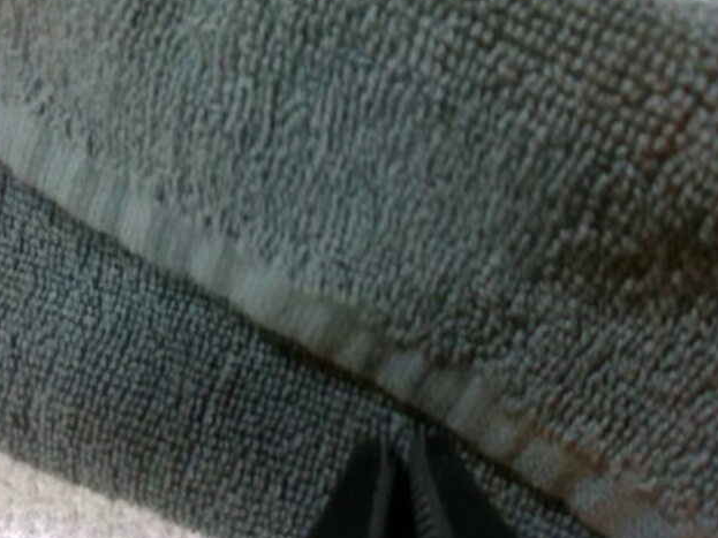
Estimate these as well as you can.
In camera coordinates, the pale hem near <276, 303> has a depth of 13 centimetres.
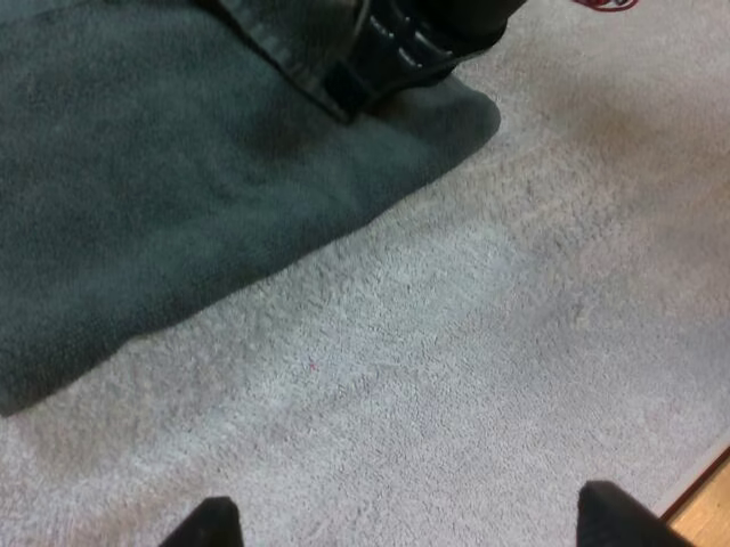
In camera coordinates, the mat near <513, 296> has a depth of 37 centimetres.
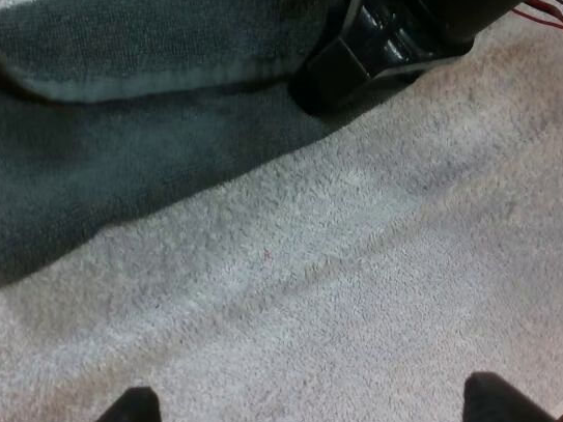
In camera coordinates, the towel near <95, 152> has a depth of 29 centimetres.
